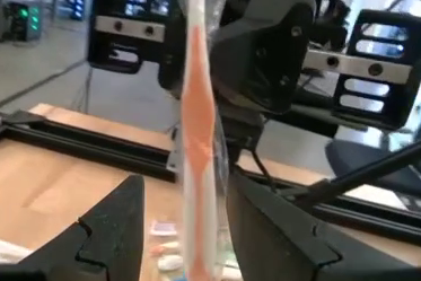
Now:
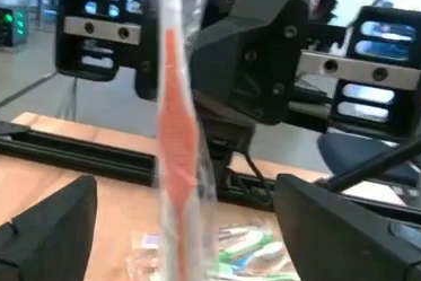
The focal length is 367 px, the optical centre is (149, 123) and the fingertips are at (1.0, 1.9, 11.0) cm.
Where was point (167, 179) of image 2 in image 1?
[189, 147]
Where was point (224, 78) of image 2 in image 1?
[237, 70]
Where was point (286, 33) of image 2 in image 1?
[292, 32]
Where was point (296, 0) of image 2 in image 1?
[302, 4]
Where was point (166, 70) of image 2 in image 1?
[192, 55]
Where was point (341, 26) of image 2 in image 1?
[345, 28]
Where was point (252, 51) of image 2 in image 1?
[262, 48]
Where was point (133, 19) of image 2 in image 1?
[158, 19]
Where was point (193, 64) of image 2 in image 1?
[212, 56]
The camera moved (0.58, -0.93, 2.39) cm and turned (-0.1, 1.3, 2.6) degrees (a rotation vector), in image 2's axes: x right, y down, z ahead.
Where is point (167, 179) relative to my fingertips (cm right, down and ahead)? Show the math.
Same point in image 1: (189, 147)
Lens distortion: small
Corrected for the turn = (189, 147) rotated by (0.1, -1.3, -2.6) degrees = (182, 145)
Shift in y = 145 - 179 = -34 px
Pixels from centre = 145 - 123 = 22 px
Depth = (focal length * move down - pixels from centre * move ahead) / shift = (367 * (-0.93) - 22 * 2.39) / (-34) = (-341.31 - 52.58) / (-34) = -393.89 / (-34) = 11.6 cm
Right of the camera = (x - centre x) * depth / focal length = (167 - 149) * 11.6 / 367 = 0.6 cm
Down from the camera = (y - centre y) * depth / focal length = (179 - 123) * 11.6 / 367 = 1.8 cm
Offset = (right, down, depth) - fingertips = (0.6, 1.8, 11.6) - (1.0, 1.9, 11.0) = (-0.4, -0.1, 0.6) cm
If I closed now, would that point be between the fingertips? maybe
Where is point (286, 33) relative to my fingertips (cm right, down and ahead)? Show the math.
Same point in image 1: (292, 32)
Lens distortion: small
Corrected for the turn = (292, 32) rotated by (0.1, -1.3, -2.6) degrees = (278, 26)
Shift in x = 278 - 286 = -8 px, too small to triangulate
Depth ≈ 15.8 cm
Right of the camera = (x - centre x) * depth / focal length = (286 - 149) * 15.8 / 367 = 5.9 cm
Down from the camera = (y - centre y) * depth / focal length = (33 - 123) * 15.8 / 367 = -3.9 cm
Offset = (right, down, depth) - fingertips = (5.9, -3.9, 15.8) - (1.0, 1.9, 11.0) = (4.9, -5.8, 4.8) cm
If I closed now, would that point be between the fingertips? no
